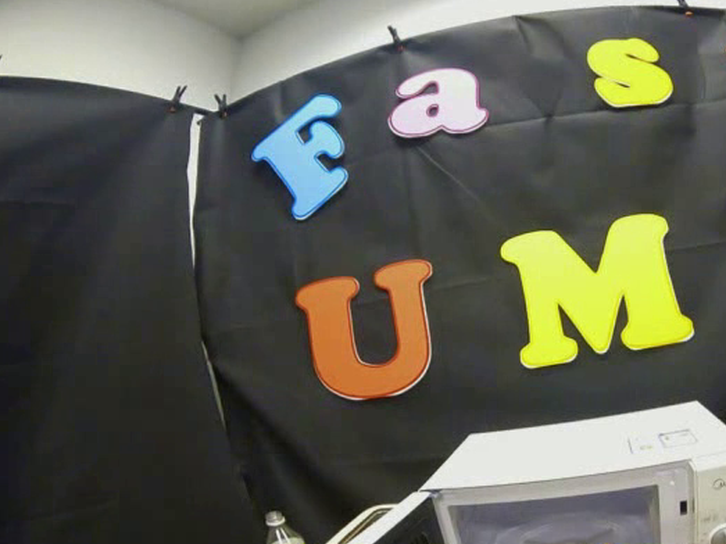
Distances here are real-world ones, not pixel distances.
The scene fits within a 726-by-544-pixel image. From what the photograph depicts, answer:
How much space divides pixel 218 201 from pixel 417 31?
2.249 ft

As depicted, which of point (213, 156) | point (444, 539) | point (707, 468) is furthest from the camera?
point (213, 156)

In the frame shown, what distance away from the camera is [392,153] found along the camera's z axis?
0.930 metres

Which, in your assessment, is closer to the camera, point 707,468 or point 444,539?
point 707,468

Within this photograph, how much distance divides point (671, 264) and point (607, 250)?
0.405ft

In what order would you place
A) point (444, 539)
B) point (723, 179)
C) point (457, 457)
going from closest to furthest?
point (444, 539), point (457, 457), point (723, 179)

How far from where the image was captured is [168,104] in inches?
42.40

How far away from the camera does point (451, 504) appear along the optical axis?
419mm

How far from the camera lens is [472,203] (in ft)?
2.749

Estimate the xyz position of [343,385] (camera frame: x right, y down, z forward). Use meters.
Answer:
(-0.044, 0.249, 0.854)

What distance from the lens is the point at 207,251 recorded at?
106.2 centimetres

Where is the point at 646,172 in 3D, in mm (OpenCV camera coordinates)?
(511, -245, 706)

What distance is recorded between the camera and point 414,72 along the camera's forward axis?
0.960 m

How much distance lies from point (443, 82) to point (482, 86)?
8.9cm

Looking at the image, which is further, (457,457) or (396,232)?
(396,232)

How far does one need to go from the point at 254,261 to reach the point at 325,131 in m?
0.373

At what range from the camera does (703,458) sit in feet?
0.970

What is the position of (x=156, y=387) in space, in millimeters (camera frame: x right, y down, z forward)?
(-452, 240, 841)

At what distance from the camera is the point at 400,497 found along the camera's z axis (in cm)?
75.6

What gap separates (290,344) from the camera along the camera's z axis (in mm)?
921

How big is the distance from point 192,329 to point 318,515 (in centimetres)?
53.9

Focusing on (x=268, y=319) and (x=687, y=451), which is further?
(x=268, y=319)

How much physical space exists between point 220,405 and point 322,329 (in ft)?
1.069
